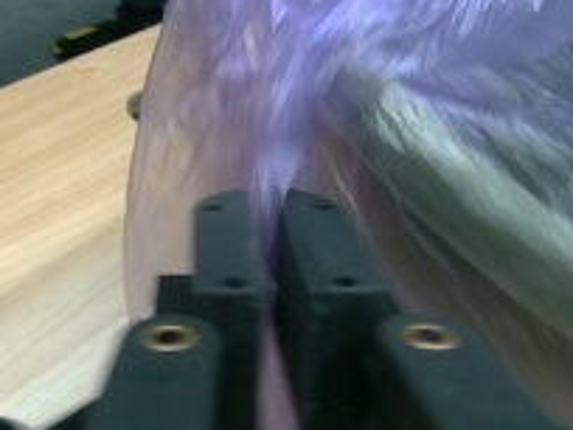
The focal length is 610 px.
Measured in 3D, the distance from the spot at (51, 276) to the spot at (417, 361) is 26.4 centimetres.
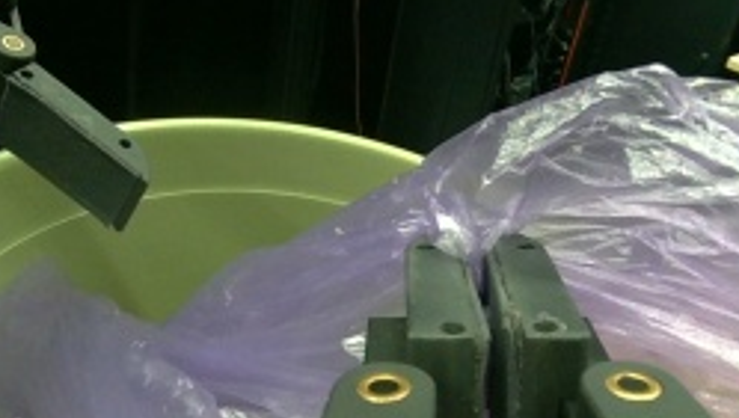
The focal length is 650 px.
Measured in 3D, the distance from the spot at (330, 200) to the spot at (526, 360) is 22.7 centimetres.
